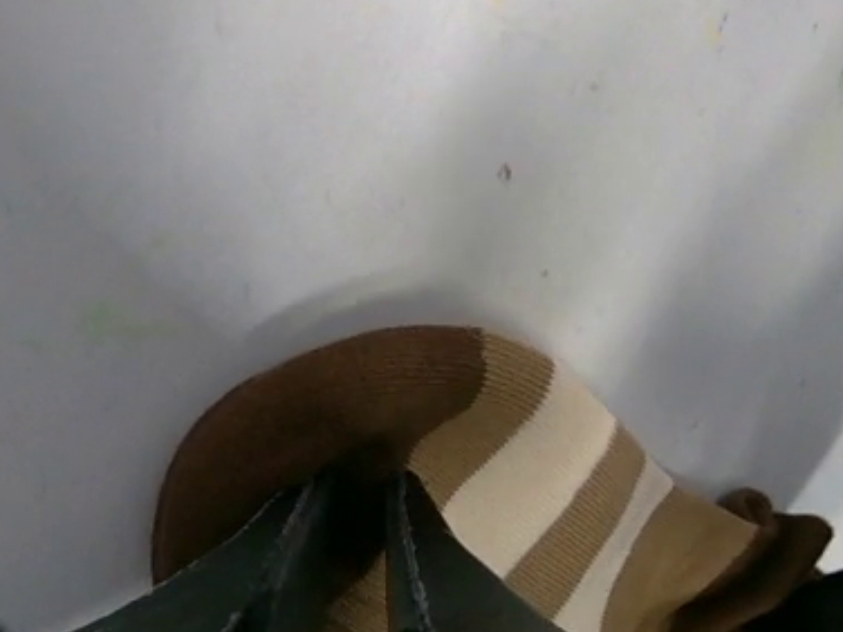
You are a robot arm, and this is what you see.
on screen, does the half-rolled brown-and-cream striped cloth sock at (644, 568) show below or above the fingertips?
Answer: Below
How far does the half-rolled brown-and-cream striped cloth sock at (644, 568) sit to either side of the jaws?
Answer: 6.6 cm to the right
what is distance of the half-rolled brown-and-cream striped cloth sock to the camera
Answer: Around 20.7 cm
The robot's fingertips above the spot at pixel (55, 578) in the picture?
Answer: Yes
